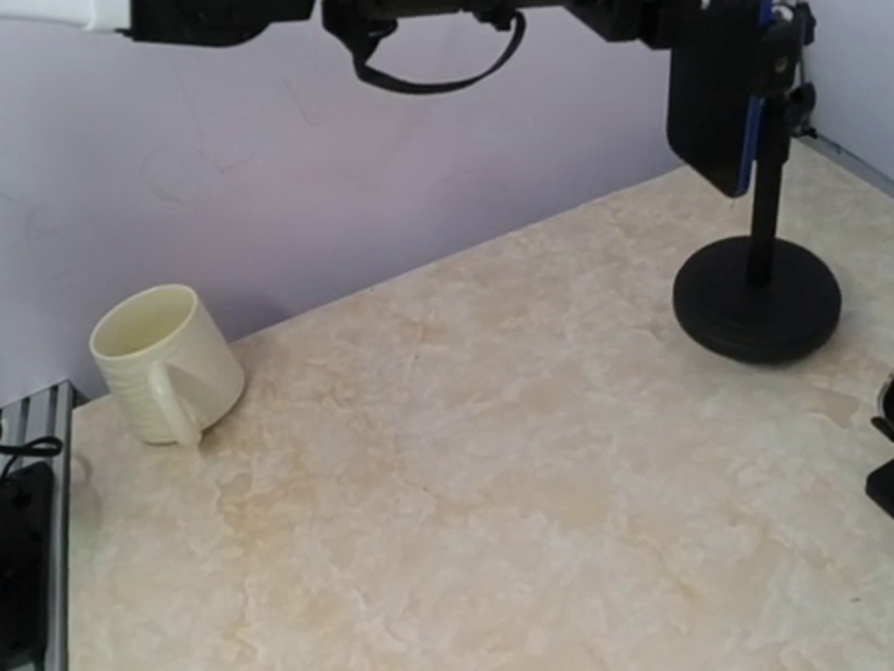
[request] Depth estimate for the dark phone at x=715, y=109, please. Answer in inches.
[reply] About 17.4 inches.
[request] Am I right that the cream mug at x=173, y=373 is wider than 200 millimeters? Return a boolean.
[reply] False
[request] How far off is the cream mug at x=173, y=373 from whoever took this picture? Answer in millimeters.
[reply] About 634 millimeters.
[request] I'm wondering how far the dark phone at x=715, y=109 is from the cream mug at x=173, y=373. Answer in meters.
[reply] About 0.407 meters.
